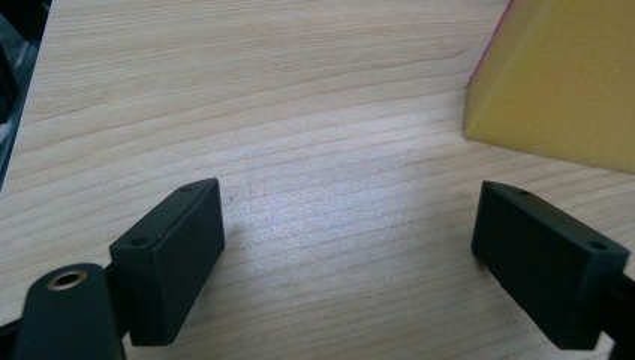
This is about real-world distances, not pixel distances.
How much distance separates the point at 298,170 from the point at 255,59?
0.196 ft

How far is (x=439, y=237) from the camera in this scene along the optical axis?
0.105 meters

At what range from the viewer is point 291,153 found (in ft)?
0.393

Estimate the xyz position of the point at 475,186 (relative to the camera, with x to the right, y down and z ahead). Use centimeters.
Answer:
(5.5, 0.2, 11.4)

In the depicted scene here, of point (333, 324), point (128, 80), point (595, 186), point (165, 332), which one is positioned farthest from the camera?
point (128, 80)

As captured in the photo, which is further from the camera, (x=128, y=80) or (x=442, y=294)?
(x=128, y=80)

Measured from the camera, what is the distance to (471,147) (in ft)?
0.398

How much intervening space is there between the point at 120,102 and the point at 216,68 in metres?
0.041

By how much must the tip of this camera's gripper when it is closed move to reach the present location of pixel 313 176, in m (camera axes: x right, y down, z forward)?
(-0.011, -0.009, 0.002)

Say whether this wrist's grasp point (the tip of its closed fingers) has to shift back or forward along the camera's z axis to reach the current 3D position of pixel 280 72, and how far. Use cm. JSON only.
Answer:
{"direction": "forward", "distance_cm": 2.5}

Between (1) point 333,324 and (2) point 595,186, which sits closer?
(1) point 333,324

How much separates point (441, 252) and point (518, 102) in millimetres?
54

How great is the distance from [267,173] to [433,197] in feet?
0.192

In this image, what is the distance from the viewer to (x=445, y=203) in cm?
11.1

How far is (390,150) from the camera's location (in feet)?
0.395

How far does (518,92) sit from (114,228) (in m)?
0.135

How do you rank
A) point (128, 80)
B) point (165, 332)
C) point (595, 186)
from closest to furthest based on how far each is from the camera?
point (165, 332) → point (595, 186) → point (128, 80)

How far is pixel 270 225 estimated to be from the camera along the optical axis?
0.107m

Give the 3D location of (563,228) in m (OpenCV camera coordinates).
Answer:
(0.050, 0.010, 0.066)

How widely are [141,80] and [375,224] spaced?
0.370 feet

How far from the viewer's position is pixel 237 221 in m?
0.107

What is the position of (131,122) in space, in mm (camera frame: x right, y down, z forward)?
(-73, -23, 126)

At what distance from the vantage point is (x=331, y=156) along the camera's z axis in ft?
0.391

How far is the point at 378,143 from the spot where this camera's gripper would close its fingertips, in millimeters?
26

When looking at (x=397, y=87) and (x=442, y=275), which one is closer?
(x=442, y=275)

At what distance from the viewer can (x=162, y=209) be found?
0.073 m

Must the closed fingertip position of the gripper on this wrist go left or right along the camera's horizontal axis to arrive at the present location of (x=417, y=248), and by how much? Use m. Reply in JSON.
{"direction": "right", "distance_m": 0.022}
